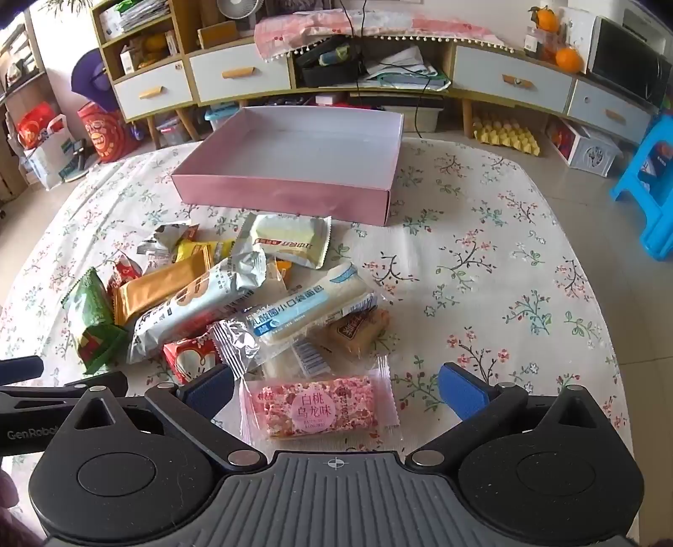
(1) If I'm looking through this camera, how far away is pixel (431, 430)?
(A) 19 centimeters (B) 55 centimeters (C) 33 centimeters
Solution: A
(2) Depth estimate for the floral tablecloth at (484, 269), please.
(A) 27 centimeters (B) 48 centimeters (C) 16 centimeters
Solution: A
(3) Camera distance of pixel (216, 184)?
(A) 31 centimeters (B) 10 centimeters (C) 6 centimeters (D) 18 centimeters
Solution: A
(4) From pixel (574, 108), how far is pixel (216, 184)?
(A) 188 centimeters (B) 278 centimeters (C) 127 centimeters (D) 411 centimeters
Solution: C
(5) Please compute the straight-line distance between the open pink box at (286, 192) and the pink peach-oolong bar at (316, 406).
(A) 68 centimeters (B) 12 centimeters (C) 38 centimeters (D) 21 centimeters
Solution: D
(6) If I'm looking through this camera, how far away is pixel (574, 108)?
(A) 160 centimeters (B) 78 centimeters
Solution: B
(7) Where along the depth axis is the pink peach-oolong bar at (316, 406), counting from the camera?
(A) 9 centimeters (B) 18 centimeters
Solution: B
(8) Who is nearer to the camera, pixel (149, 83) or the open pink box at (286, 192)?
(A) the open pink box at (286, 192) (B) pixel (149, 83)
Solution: A
